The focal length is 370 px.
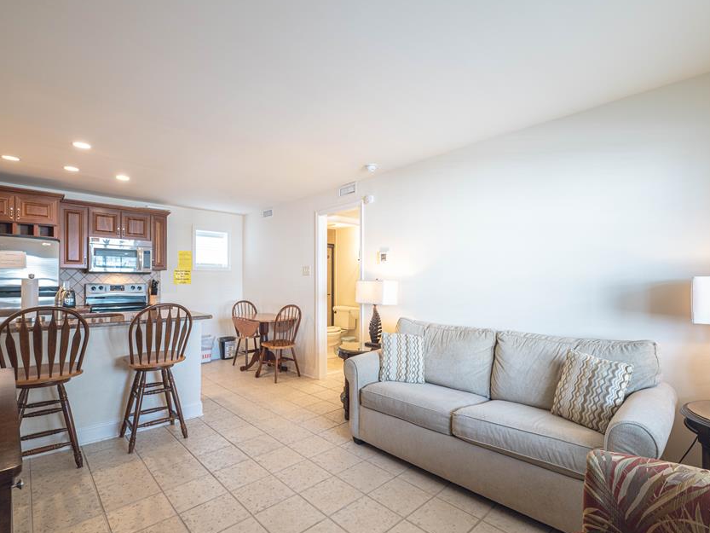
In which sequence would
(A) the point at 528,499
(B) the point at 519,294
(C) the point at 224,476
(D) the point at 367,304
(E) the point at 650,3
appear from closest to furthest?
(E) the point at 650,3 < (A) the point at 528,499 < (C) the point at 224,476 < (B) the point at 519,294 < (D) the point at 367,304

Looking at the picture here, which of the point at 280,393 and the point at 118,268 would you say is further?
the point at 118,268

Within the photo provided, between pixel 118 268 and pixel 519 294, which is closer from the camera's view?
pixel 519 294

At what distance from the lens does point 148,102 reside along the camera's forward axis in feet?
7.85

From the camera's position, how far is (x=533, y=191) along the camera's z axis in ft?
9.16

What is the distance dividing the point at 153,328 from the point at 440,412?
8.66 ft

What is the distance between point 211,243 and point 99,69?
13.6ft

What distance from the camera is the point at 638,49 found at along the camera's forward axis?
1892 millimetres

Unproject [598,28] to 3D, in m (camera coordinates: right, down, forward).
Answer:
(1.12, -1.09, 1.73)

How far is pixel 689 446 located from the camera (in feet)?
6.44

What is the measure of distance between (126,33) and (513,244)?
8.94 ft

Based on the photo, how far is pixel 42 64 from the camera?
1980 millimetres

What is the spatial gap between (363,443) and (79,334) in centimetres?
221

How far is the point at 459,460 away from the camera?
2.20 metres

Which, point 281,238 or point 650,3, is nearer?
point 650,3

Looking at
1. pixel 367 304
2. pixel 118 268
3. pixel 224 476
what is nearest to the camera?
pixel 224 476

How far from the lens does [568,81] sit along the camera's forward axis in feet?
7.14

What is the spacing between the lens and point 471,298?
3112mm

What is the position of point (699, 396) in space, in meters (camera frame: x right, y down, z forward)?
(1.96, 0.75, 2.06)

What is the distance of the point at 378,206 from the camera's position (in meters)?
3.97

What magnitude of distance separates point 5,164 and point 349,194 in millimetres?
3400

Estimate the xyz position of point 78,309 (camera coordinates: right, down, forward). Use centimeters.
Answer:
(-343, 54, 455)

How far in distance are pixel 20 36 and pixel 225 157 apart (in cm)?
171
